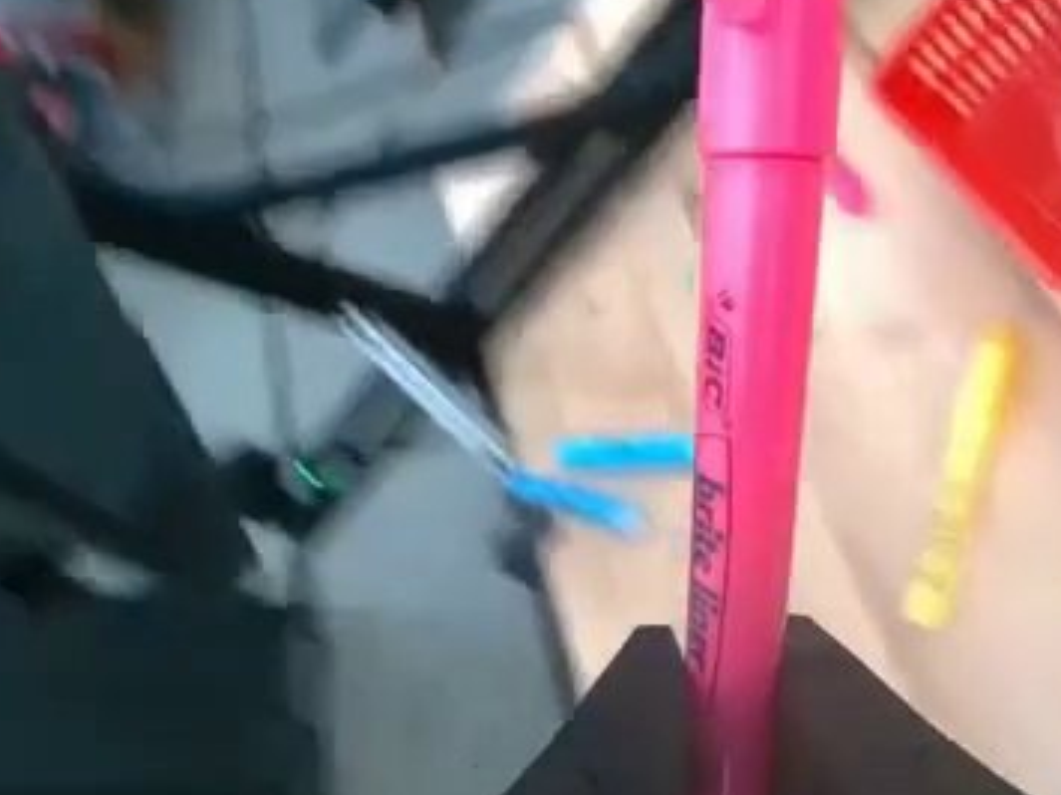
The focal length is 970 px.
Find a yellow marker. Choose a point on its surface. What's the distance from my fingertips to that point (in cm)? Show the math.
Where the fingertips would meet: at (705, 665), depth ≈ 10.9 cm
Yellow marker: at (984, 393), depth ≈ 41.8 cm
Ahead = object depth − fingertip depth = 41.8 − 10.9 = 30.9 cm
Right of the fingertips ≈ 15.1 cm
Down from the fingertips ≈ -6.5 cm
Distance = √(ahead² + right² + down²) = √(30.9² + 15.1² + (-6.5)²) = 35.0 cm
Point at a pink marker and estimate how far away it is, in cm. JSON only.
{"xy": [772, 1], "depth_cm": 7.4}
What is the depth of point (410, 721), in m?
2.22
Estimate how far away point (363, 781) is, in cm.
233.8
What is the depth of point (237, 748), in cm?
213.8
